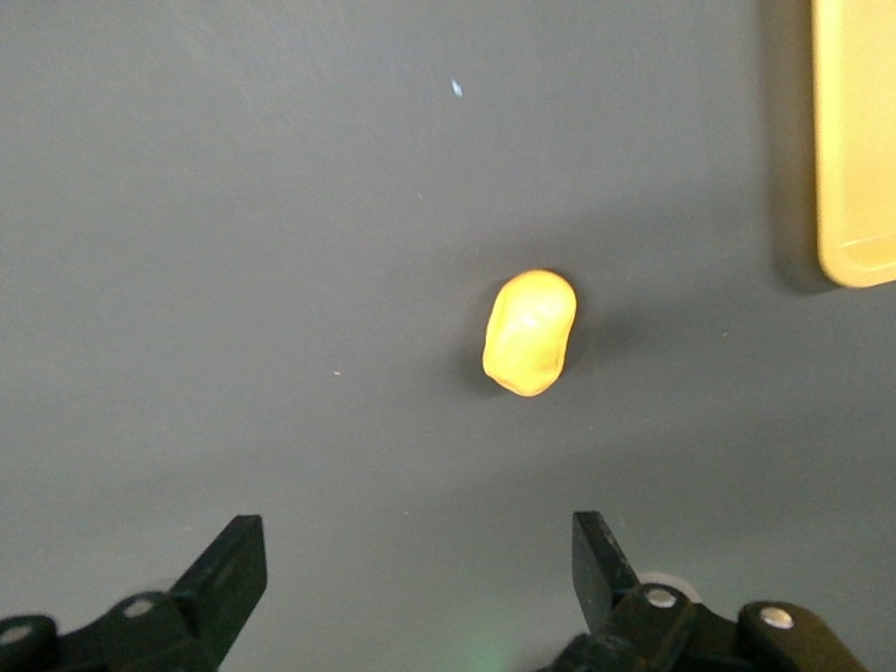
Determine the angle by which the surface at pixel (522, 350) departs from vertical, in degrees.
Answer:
83
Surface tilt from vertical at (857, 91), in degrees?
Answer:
89
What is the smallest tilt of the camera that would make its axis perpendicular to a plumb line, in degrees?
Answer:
70
